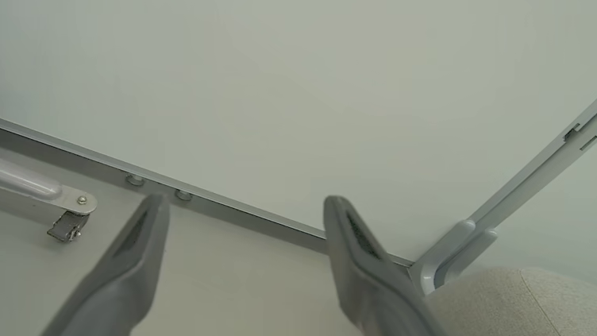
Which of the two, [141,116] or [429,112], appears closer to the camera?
[141,116]

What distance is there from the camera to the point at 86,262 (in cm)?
55.9

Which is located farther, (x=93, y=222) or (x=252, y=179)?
(x=252, y=179)

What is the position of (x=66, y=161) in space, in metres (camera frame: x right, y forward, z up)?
(-0.446, 0.688, 0.014)

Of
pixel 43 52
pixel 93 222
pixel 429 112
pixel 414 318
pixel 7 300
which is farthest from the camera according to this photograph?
pixel 429 112

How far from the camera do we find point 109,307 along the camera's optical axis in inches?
2.49

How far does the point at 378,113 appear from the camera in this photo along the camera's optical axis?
684mm

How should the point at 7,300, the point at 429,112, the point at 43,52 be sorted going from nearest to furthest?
the point at 7,300
the point at 43,52
the point at 429,112

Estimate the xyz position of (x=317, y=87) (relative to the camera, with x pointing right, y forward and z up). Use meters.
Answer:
(0.031, 0.638, 0.128)

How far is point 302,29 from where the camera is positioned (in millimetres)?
578

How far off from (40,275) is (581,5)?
2.905 feet

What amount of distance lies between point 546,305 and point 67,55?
74.1 cm

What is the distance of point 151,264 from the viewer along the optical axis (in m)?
0.077

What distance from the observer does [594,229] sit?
93.7 centimetres

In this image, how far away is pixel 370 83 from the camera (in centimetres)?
64.8

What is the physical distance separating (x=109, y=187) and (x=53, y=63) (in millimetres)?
256

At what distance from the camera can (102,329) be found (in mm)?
61

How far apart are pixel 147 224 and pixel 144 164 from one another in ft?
2.100

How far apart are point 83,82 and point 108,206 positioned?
23.1 centimetres

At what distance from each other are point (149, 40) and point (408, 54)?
391 mm

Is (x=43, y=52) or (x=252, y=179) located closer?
(x=43, y=52)

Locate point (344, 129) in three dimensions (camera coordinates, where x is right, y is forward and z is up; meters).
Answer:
(0.079, 0.692, 0.067)

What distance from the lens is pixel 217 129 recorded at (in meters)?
0.654
